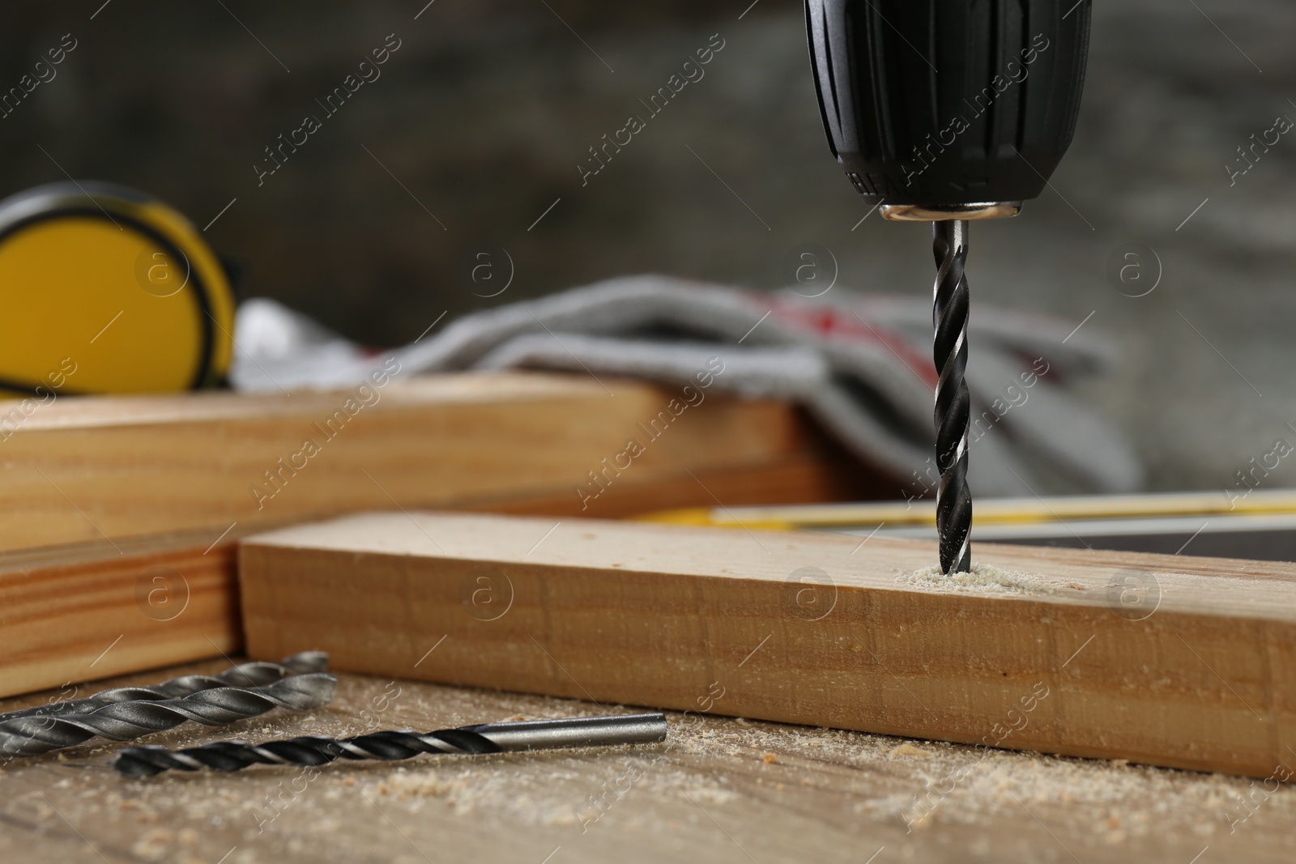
| the metal twist drill bit at [397, 744] overall length | 10.0 centimeters |
